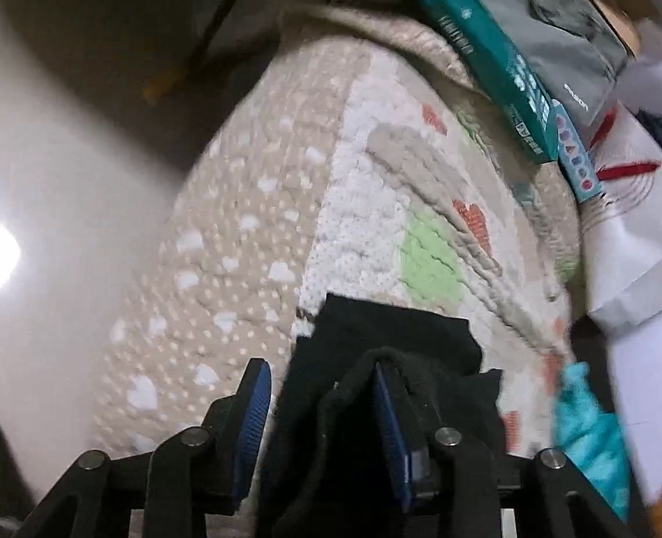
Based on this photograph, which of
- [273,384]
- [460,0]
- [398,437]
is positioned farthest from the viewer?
[460,0]

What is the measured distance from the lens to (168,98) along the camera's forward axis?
1.577ft

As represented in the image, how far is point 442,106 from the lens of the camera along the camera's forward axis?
1.280ft

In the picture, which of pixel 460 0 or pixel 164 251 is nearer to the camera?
pixel 164 251

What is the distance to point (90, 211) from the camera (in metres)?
0.41

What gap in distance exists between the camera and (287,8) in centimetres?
31.3

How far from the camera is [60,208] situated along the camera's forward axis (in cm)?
37.7

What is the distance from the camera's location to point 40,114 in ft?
1.17

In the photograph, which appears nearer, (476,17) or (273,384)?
(273,384)

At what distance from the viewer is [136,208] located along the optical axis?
0.46m

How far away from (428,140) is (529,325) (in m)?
0.26

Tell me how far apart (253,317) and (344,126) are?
0.534 feet

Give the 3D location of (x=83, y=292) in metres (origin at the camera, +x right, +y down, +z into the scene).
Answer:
(-0.327, 0.030, 0.389)

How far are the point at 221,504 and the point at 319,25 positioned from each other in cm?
39.7

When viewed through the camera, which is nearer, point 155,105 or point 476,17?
point 476,17

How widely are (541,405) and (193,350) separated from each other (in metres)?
0.50

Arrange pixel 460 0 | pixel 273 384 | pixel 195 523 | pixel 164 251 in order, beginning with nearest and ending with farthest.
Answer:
pixel 195 523, pixel 273 384, pixel 164 251, pixel 460 0

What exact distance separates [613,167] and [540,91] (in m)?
0.26

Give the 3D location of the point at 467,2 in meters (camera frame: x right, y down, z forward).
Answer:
(0.178, -0.344, 0.342)

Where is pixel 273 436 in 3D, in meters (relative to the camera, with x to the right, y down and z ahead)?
(-0.029, 0.084, 0.163)

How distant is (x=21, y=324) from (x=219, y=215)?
35.8cm

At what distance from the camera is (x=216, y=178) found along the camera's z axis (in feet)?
0.75

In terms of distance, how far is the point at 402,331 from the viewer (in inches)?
8.60
